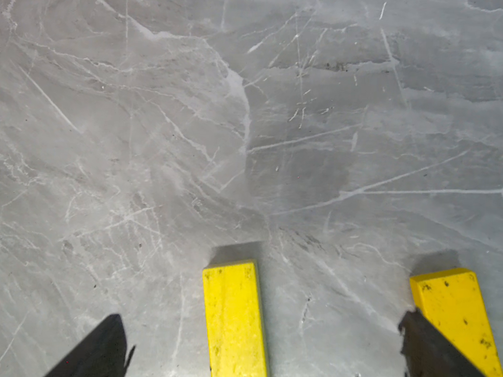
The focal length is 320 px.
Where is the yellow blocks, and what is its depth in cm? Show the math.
Pixel: (236, 341)
Opposite edges: (208, 346), (265, 341)
Size in the image = sqrt((265 - 208)^2 + (346 - 341)^2) = 57 px
Actual size ≈ 3.0 cm
Depth = focal length * actual size / size in the image = 320 * 3.0 / 57 = 16.8 cm
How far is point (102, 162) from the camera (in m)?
0.206
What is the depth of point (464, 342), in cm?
15.9
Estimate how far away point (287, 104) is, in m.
0.201
